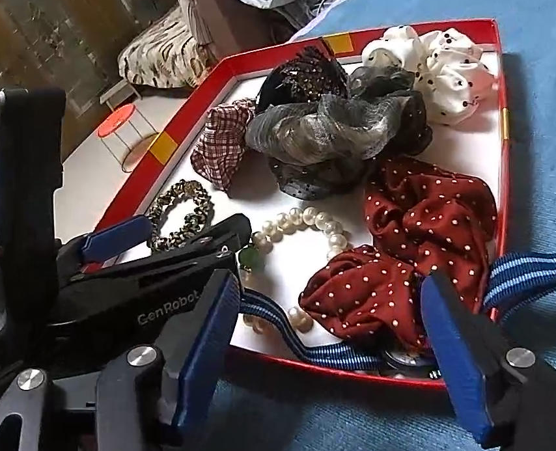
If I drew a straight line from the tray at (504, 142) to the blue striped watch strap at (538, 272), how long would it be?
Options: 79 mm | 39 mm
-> 79 mm
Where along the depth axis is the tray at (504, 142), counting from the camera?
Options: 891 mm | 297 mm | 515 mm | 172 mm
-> 172 mm
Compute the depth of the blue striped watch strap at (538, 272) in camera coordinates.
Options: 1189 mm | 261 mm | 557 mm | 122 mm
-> 122 mm
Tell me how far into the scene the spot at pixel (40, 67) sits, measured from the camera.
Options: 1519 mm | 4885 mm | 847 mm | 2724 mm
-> 2724 mm
